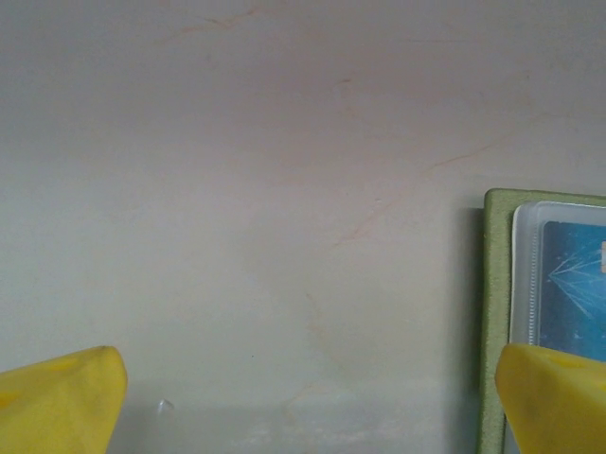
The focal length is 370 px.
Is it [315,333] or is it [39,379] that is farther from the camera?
[315,333]

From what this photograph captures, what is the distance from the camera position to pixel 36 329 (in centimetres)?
12.1

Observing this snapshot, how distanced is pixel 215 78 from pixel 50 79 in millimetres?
56

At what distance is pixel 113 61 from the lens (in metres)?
0.13

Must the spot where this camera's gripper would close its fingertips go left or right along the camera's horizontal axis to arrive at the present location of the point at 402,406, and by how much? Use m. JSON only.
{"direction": "right", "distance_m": 0.034}

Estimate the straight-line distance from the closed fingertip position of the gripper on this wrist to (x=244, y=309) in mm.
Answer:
41

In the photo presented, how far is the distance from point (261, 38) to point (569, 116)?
0.399 ft

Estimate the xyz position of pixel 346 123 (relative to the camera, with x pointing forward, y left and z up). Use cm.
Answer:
(13.5, -1.5, 3.7)

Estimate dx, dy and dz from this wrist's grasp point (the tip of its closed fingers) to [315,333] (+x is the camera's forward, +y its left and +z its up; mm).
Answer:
(36, -3, -2)

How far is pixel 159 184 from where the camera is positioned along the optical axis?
12.7 centimetres

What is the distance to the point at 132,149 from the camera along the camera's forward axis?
127 millimetres

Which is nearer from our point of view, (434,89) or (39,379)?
(39,379)

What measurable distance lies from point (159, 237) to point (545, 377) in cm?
11.4

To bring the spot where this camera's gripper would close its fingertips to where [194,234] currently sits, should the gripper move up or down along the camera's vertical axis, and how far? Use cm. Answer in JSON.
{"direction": "up", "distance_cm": 3.2}

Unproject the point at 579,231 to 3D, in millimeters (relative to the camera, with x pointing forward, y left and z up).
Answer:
(123, -92, -2)

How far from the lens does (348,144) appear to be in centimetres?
13.4

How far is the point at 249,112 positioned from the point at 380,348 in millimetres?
96

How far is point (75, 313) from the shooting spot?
12.3 centimetres

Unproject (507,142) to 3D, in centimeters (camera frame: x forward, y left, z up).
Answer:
(14.0, -7.8, 3.2)

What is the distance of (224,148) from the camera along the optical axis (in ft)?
0.43

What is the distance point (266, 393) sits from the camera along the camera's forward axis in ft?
0.42

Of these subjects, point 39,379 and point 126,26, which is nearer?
point 39,379

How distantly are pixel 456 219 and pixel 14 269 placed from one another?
15.4 centimetres

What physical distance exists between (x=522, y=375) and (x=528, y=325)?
0.05 meters

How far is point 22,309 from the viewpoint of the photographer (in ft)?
0.40
